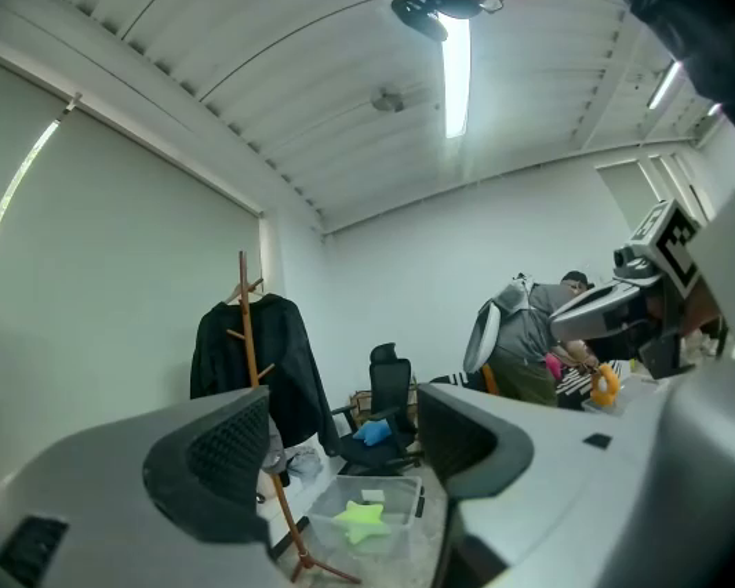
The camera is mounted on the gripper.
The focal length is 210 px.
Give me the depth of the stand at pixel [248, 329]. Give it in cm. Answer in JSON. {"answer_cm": 83}
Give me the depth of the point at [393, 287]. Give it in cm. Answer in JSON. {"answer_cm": 256}
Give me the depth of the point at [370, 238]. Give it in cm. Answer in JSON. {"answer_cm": 273}
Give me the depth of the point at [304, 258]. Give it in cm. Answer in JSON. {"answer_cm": 215}
